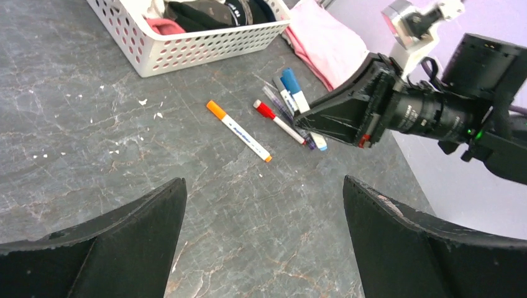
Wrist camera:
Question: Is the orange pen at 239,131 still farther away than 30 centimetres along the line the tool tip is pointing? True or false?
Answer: False

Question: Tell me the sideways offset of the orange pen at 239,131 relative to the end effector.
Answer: 3.8 centimetres left

